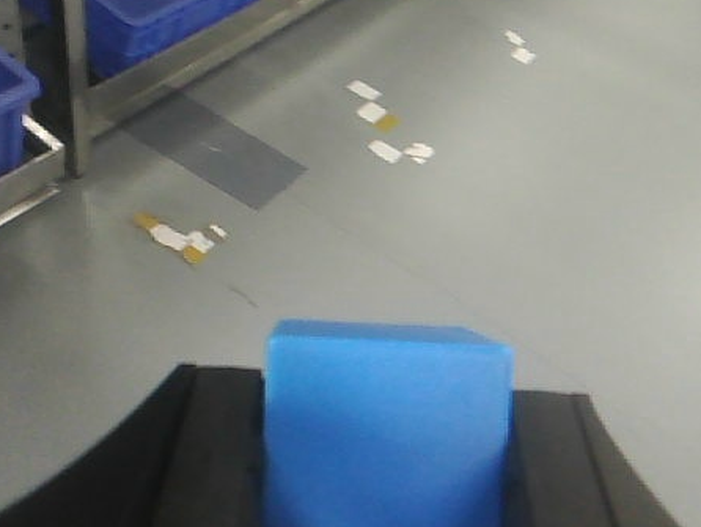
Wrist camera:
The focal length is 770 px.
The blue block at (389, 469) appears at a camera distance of 11.5 centimetres.
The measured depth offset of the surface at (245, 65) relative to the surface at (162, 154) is 25.4 centimetres.
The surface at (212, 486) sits 9.2 centimetres from the camera.
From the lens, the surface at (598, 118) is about 189.0 centimetres away.
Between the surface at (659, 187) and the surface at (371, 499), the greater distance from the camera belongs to the surface at (659, 187).
